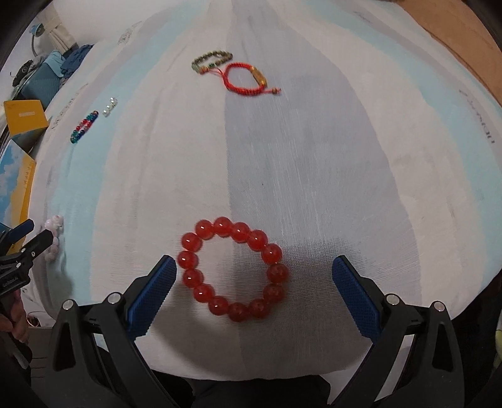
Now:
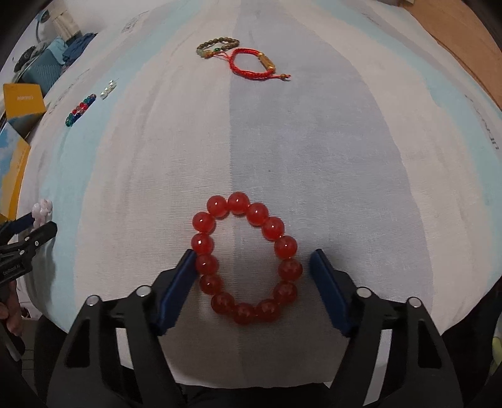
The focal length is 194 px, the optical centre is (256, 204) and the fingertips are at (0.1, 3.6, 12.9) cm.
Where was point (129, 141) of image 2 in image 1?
[134, 159]
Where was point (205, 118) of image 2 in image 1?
[203, 137]
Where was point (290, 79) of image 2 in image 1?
[281, 93]
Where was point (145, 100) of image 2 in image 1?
[146, 118]
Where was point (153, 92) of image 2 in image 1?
[153, 110]
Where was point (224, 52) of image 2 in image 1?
[218, 68]
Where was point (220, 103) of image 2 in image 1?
[216, 121]
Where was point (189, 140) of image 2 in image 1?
[190, 158]
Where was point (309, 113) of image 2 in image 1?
[300, 125]
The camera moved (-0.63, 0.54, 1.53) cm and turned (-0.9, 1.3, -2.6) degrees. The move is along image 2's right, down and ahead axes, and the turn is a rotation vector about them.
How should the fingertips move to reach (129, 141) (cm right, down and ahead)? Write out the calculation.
Same point in image 1: (134, 159)
Lens distortion: too large to triangulate
Depth ≈ 14.6 cm
Right of the camera ≈ -11.9 cm
Down from the camera ≈ -6.0 cm
Offset = (right, down, depth) - fingertips = (-11.9, -6.0, 14.6) - (0.1, 3.6, 12.9) = (-12.0, -9.6, 1.7) cm
Between the fingers? no
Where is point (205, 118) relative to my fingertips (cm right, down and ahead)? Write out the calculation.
Same point in image 1: (203, 137)
Lens distortion: too large to triangulate
Depth ≈ 14.7 cm
Right of the camera ≈ -4.3 cm
Down from the camera ≈ -7.2 cm
Offset = (right, down, depth) - fingertips = (-4.3, -7.2, 14.7) - (0.1, 3.6, 12.9) = (-4.4, -10.8, 1.8) cm
Between the fingers? no
